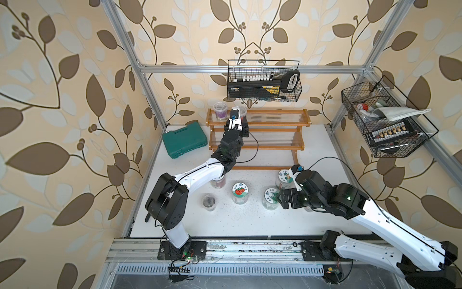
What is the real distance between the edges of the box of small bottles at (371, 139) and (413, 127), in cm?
12.9
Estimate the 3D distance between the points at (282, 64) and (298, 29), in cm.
16.9
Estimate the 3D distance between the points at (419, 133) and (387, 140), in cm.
9.1
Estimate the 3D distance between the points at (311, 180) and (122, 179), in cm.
84.1
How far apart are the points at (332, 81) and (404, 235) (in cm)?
83.2
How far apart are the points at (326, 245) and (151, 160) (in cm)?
102.1
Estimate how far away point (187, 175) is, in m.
0.504
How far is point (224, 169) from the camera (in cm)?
62.8
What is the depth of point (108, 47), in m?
0.754
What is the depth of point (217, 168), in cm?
60.5
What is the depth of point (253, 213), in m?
0.857
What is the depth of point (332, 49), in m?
0.868
